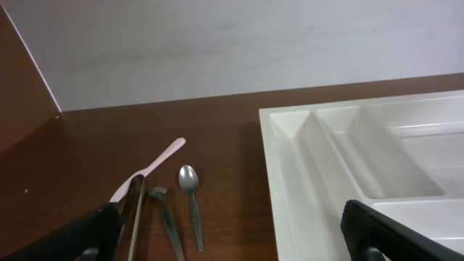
Query: The white tray seen at <371, 151> or the spoon seen at <187, 174>: which one is nearer the fingertips?
[A] the white tray
[B] the spoon
Result: [B]
